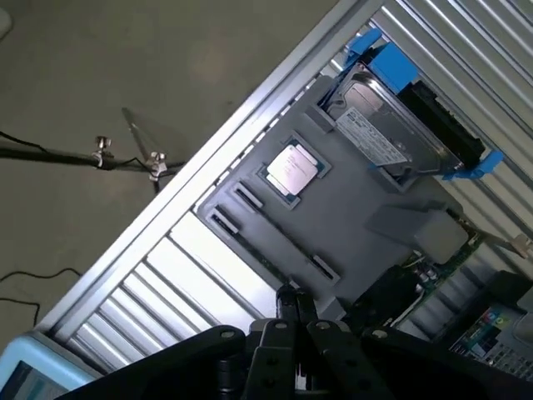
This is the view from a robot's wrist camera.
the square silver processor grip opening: 4.8 centimeters
